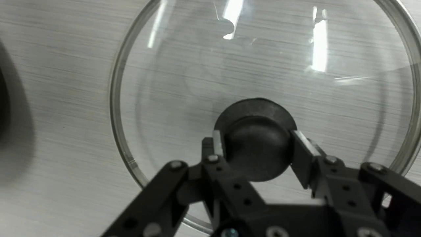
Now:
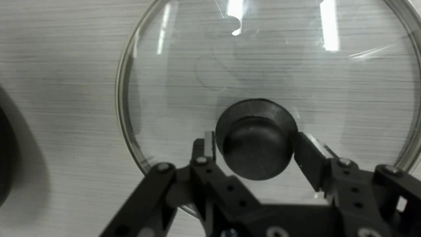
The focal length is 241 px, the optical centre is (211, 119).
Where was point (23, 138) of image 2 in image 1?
[16, 100]
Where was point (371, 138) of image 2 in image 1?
[339, 150]
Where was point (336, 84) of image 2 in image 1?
[316, 97]
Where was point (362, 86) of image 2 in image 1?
[338, 102]
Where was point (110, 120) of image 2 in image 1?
[105, 96]
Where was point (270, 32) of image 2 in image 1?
[265, 40]
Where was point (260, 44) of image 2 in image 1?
[255, 50]
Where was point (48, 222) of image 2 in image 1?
[26, 186]
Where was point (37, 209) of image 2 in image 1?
[17, 172]
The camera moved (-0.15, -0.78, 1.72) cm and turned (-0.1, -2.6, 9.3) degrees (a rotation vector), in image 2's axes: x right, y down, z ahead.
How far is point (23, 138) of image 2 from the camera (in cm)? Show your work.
Match in image 1: (16, 100)
Lens distortion: small
Corrected for the turn = (16, 100) rotated by (0.1, 2.6, -9.3) degrees = (33, 130)
Shift in x = 33 - 23 = 10 px
Pixels from centre = 33 - 211 = -178 px
Depth = (focal length * move right - pixels from centre * move ahead) / shift = (241 * (-0.15) - (-178) * 1.72) / 10 = (-36.15 - (-306.16)) / 10 = 270.01 / 10 = 27.0 cm
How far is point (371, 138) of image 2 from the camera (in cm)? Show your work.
Match in image 1: (339, 150)
Lens distortion: small
Corrected for the turn = (339, 150) rotated by (0.1, 2.6, -9.3) degrees = (357, 128)
Shift in x = 357 - 371 = -14 px
Pixels from centre = 357 - 211 = 146 px
Depth = (focal length * move right - pixels from centre * move ahead) / shift = (241 * (-0.15) - 146 * 1.72) / (-14) = (-36.15 - 251.12) / (-14) = -287.27 / (-14) = 20.5 cm
